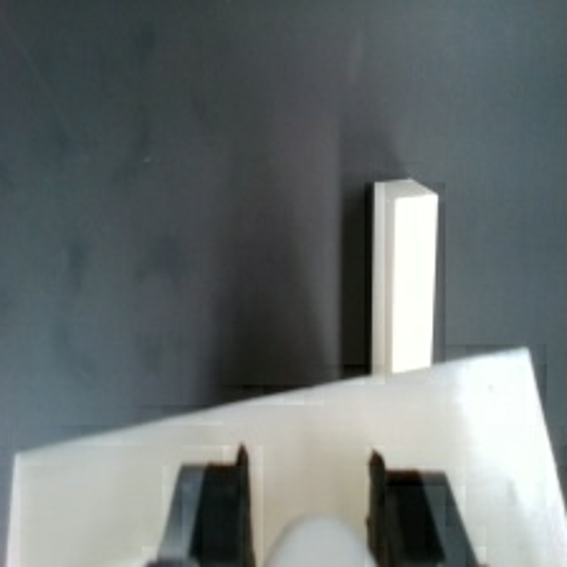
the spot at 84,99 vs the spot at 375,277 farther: the spot at 375,277
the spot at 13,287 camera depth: 19.8 centimetres
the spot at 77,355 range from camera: 20.7 centimetres
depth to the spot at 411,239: 19.0 centimetres
